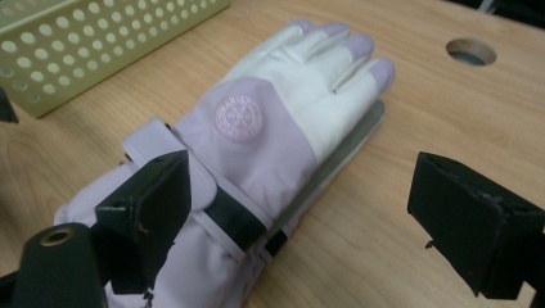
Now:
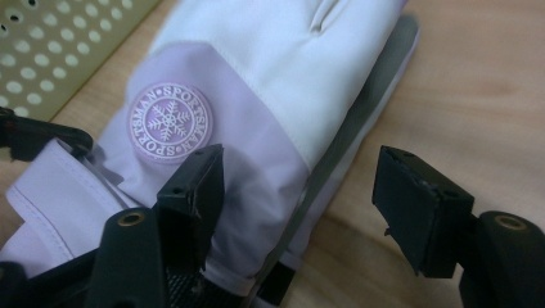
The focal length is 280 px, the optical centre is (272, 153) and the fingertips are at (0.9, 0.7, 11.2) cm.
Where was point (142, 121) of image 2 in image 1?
[223, 112]
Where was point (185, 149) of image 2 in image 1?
[245, 135]
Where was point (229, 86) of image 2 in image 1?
[277, 108]
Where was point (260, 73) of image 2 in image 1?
[296, 106]
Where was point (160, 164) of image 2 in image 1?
[227, 139]
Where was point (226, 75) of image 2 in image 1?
[276, 102]
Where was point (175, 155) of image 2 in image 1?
[238, 137]
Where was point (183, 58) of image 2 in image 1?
[254, 86]
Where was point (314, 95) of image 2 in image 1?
[326, 125]
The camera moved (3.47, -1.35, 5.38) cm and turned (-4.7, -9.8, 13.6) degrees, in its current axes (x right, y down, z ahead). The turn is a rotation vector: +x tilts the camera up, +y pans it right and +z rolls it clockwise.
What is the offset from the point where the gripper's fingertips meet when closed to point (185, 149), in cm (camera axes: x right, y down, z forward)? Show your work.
Match in image 1: (245, 135)
Lens distortion: small
Corrected for the turn = (245, 135) rotated by (4.7, 9.8, -13.6) degrees = (286, 113)
Disparity in x = 286 − 185 = 101 px
Pixels from centre = 286 − 272 = 14 px
Depth = (focal length × move right − pixels from centre × move ahead) ÷ disparity = (280 × 3.47 − 14 × 5.38) ÷ 101 = (971.6 − 75.32) ÷ 101 = 896.28 ÷ 101 = 8.9 cm
Right of the camera = (x − centre x) × depth ÷ focal length = (185 − 272) × 8.9 ÷ 280 = -2.8 cm
Down from the camera = (y − centre y) × depth ÷ focal length = (149 − 153) × 8.9 ÷ 280 = -0.1 cm
From the fingertips = (right, down, depth) − fingertips = (-2.8, -0.1, 8.9) − (0.9, 0.7, 11.2) = (-3.7, -0.8, -2.3) cm
Would the fingertips close on that exact spot? maybe
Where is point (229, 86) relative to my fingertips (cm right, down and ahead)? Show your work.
Match in image 1: (277, 108)
Lens distortion: small
Corrected for the turn = (277, 108) rotated by (4.7, 9.8, -13.6) degrees = (312, 78)
Disparity in x = 312 − 229 = 83 px
Pixels from centre = 312 − 272 = 40 px
Depth = (focal length × move right − pixels from centre × move ahead) ÷ disparity = (280 × 3.47 − 40 × 5.38) ÷ 83 = (971.6 − 215.2) ÷ 83 = 756.4 ÷ 83 = 9.1 cm
Right of the camera = (x − centre x) × depth ÷ focal length = (229 − 272) × 9.1 ÷ 280 = -1.4 cm
Down from the camera = (y − centre y) × depth ÷ focal length = (86 − 153) × 9.1 ÷ 280 = -2.2 cm
From the fingertips = (right, down, depth) − fingertips = (-1.4, -2.2, 9.1) − (0.9, 0.7, 11.2) = (-2.3, -2.9, -2.1) cm
Would the fingertips close on that exact spot? no
